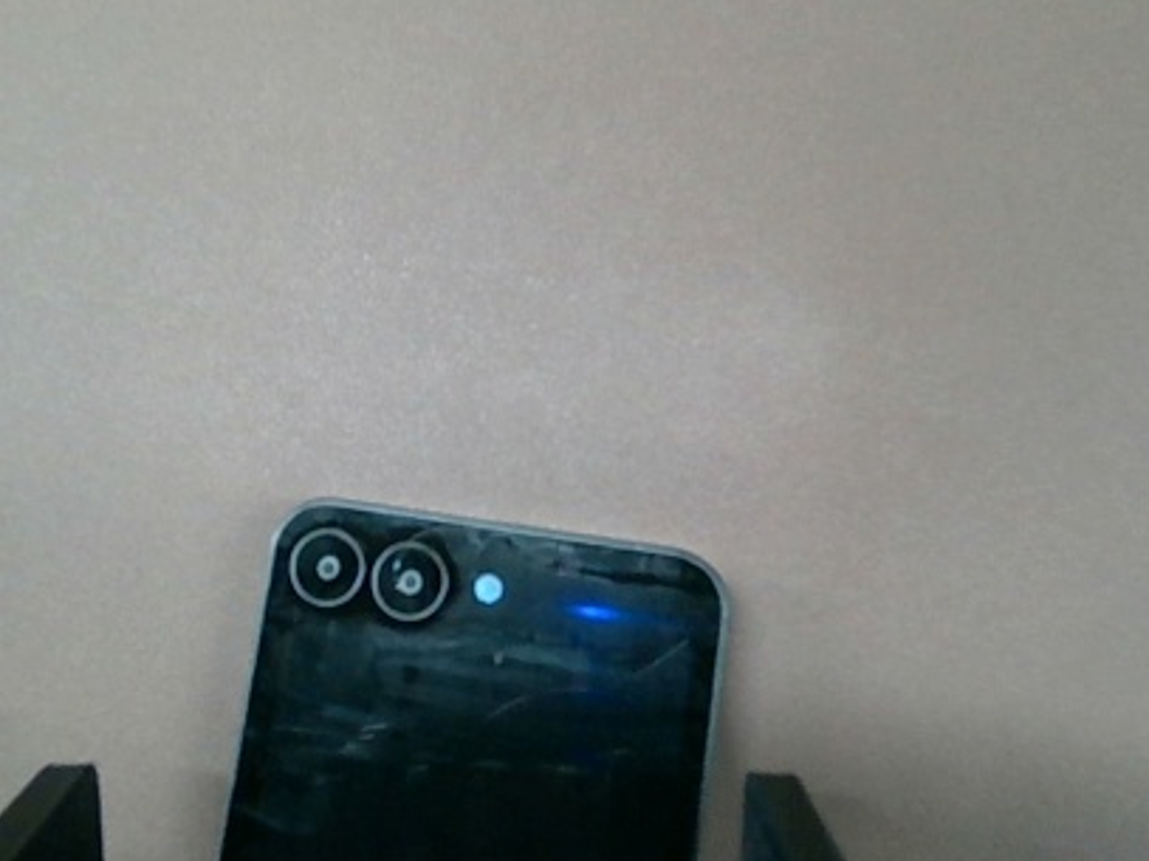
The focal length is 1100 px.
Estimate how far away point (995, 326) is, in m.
0.180
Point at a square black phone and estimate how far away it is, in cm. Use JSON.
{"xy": [461, 837], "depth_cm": 16.9}
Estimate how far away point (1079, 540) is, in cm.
17.3
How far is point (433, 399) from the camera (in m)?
0.188
